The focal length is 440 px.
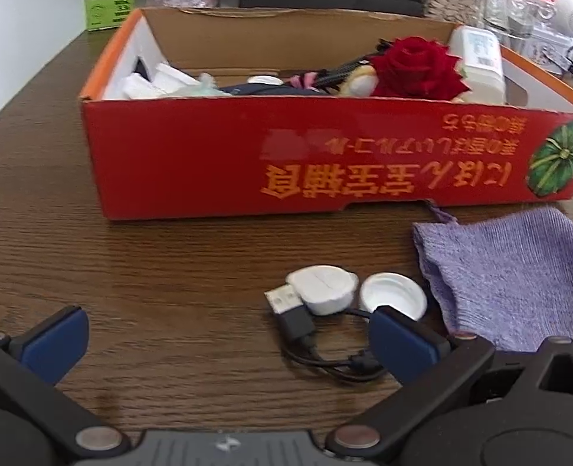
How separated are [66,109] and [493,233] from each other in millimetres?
345

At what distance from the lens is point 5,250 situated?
0.20 metres

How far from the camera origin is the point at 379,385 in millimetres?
173

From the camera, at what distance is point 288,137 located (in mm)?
208

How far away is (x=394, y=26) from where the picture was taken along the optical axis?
40.2cm

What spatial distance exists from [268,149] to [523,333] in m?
0.16

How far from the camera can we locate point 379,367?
0.17 metres

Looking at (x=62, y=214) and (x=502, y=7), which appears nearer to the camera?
(x=62, y=214)

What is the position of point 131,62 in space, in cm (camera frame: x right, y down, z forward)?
(-10.5, -11.7, 27.5)

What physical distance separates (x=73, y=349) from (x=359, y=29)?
39.2cm

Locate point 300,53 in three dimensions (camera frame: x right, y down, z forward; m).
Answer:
(0.016, -0.175, 0.408)

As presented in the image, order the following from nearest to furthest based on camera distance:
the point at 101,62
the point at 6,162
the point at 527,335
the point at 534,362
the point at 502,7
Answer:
the point at 534,362 → the point at 527,335 → the point at 101,62 → the point at 6,162 → the point at 502,7

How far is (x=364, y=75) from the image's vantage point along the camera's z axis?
0.27 meters

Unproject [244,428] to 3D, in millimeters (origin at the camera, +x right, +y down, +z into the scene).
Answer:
(-14, 73, 154)

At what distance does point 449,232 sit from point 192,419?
0.17 metres

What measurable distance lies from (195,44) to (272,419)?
1.131ft

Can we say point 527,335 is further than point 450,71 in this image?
No

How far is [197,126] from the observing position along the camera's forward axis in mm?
195

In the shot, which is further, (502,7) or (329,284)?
(502,7)

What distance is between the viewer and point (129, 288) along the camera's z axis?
0.649ft

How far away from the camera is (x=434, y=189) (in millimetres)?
249

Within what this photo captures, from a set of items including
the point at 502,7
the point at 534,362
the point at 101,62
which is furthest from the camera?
the point at 502,7

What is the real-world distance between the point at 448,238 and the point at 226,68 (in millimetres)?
279
